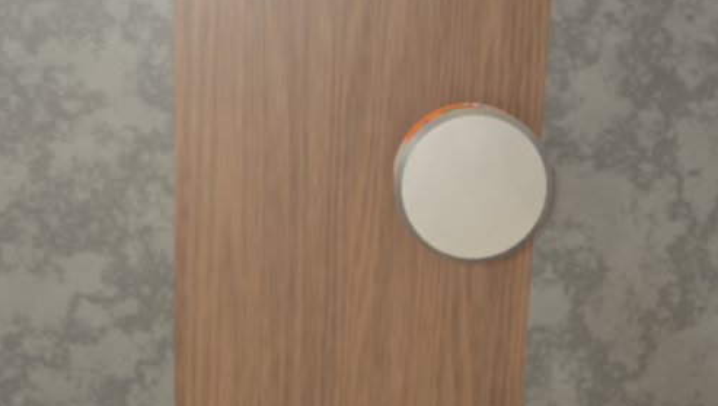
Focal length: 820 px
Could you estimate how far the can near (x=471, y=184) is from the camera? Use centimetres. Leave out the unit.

43.1

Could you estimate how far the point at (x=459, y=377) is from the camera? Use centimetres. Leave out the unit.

49.0

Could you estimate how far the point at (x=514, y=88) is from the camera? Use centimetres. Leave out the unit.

45.5

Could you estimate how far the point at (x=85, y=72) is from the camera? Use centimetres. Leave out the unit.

45.9

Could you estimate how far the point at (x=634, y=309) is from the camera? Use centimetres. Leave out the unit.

48.0

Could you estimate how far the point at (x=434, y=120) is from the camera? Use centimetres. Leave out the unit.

42.8

